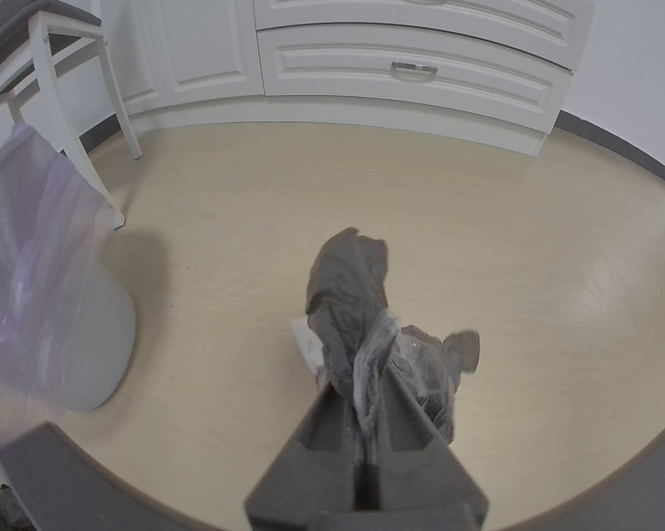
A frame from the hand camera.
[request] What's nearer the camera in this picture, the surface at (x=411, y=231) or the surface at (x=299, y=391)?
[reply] The surface at (x=299, y=391)
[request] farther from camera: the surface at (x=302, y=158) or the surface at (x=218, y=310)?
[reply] The surface at (x=302, y=158)
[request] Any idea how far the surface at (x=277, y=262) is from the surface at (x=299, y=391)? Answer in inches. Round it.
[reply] 6 inches
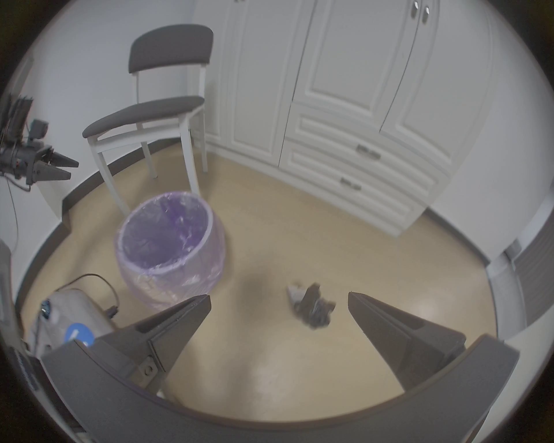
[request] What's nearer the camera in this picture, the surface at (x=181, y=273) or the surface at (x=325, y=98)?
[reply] The surface at (x=181, y=273)
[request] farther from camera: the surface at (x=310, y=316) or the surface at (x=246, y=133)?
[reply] The surface at (x=246, y=133)
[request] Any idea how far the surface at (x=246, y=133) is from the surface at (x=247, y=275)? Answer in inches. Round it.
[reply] 30 inches
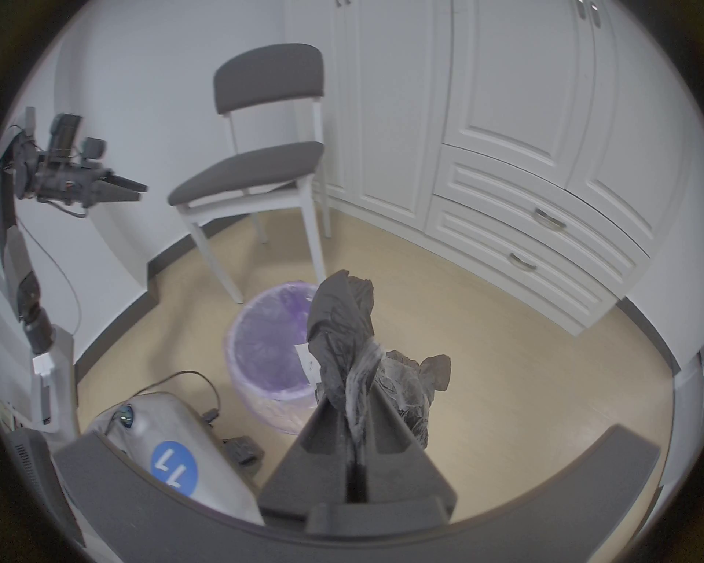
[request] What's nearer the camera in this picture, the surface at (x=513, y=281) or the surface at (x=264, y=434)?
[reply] The surface at (x=264, y=434)
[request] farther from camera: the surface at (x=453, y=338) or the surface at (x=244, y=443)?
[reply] The surface at (x=453, y=338)
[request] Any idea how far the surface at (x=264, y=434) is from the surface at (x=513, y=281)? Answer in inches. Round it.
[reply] 38 inches
